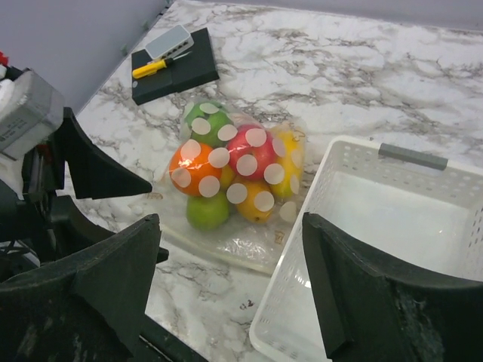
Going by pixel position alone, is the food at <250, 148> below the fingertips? No.
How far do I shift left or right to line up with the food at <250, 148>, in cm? Right by 1.7 cm.
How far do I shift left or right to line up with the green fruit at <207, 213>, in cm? Left by 4.7 cm.
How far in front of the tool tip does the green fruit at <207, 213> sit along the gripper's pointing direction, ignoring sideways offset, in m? 0.165 m.
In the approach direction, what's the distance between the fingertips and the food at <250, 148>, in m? 0.215 m.
